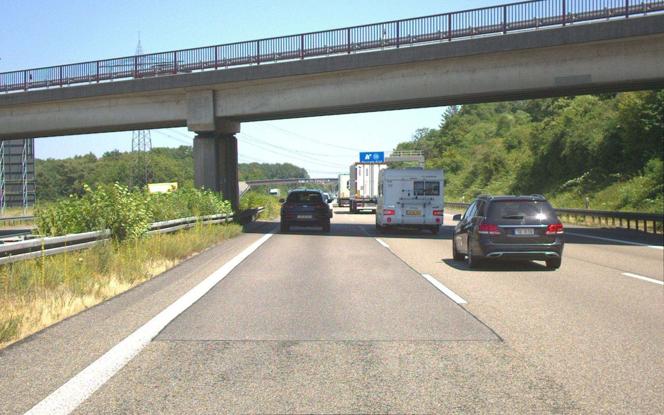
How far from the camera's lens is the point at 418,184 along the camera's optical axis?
4268cm

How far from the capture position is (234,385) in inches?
372

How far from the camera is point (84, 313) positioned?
49.0ft

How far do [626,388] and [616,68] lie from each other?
2878cm

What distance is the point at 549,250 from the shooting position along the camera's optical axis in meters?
21.8

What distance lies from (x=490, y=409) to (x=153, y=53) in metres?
43.4

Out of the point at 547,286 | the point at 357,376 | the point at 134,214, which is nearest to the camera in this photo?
the point at 357,376

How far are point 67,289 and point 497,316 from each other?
17.9ft

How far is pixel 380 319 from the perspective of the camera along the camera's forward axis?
1456 cm

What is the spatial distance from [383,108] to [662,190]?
17.6 meters

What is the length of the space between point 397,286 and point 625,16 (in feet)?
63.7

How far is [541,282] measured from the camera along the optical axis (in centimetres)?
2043

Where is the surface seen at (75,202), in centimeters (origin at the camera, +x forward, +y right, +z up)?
(2514, -539, 2)

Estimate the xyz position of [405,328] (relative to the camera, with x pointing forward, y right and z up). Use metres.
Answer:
(13.56, 0.87, -1.42)

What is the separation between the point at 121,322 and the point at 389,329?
320cm

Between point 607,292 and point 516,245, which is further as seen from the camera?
point 516,245

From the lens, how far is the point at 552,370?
10.4 m

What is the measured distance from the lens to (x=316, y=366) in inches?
417

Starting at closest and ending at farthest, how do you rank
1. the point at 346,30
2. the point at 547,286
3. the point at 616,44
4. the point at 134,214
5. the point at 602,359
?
the point at 602,359 < the point at 547,286 < the point at 134,214 < the point at 616,44 < the point at 346,30

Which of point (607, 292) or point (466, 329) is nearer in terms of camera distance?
point (466, 329)

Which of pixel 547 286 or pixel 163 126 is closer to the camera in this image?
pixel 547 286

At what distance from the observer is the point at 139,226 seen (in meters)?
25.8

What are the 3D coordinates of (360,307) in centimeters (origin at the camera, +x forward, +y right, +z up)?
(1585, 41, -138)
